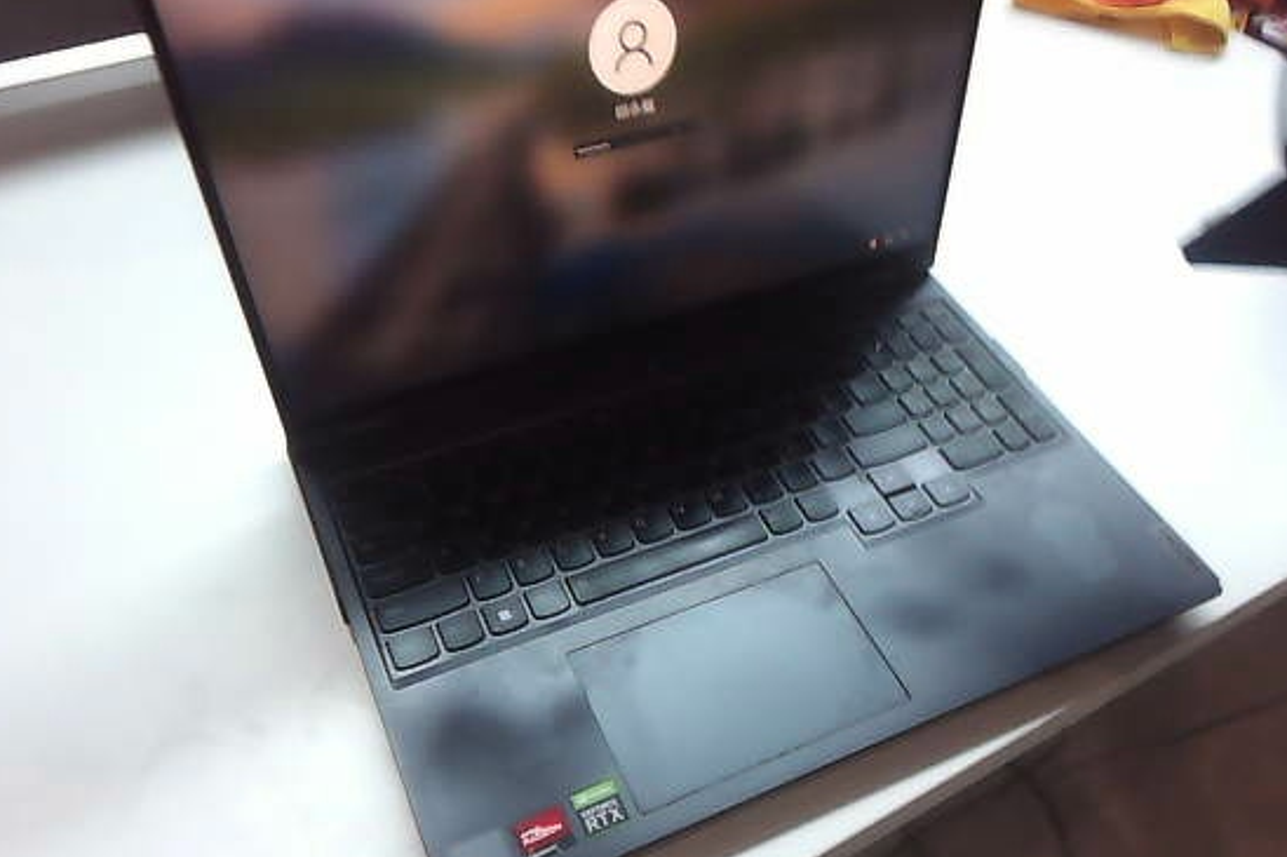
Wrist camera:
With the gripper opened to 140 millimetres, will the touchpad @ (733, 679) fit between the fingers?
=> yes
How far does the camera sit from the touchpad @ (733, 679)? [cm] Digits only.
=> 43.4
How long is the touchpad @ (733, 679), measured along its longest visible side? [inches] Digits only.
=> 4.7
